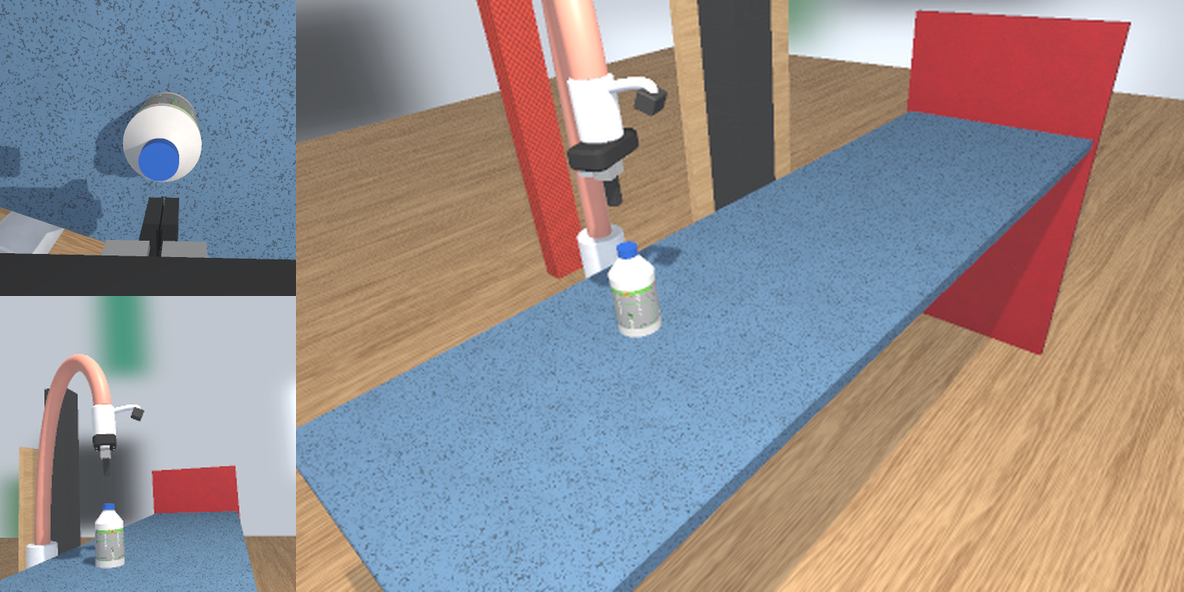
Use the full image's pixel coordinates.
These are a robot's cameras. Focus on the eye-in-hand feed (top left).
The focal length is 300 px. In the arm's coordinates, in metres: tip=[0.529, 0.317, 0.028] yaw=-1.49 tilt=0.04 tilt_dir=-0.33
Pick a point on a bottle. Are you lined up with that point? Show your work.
Bottle: at (163, 138)
Going straight down, the gripper lands at: (169, 163)
Gap right in the picture ≈ -0.006 m
Gap up in the picture ≈ 0.015 m
Picture right, in the arm's axes = (cos(yaw), sin(yaw)) = (cos(-1.49), sin(-1.49)) = (0.081, -0.997)
Picture up, in the arm's axes = (-sin(yaw), cos(yaw)) = (0.997, 0.081)
Move = gap right · picture right + gap up · picture up = -0.006 · (0.081, -0.997) + 0.015 · (0.997, 0.081) = (0.014, 0.007) m
Target = tip + move = (0.529, 0.317) + (0.014, 0.007) = (0.543, 0.324) m
Distance to move = √(0.014² + 0.007²) = 0.016 m
Lined up (within 0.02 m)? 0.016 < 0.02, so yes
